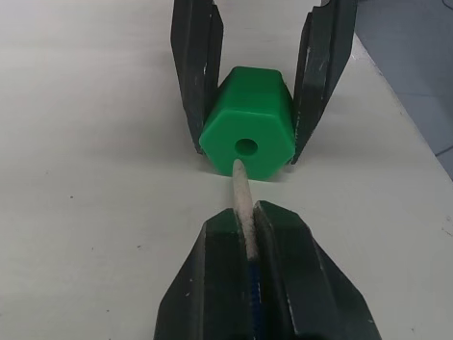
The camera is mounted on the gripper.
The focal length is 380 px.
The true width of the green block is 29 millimetres.
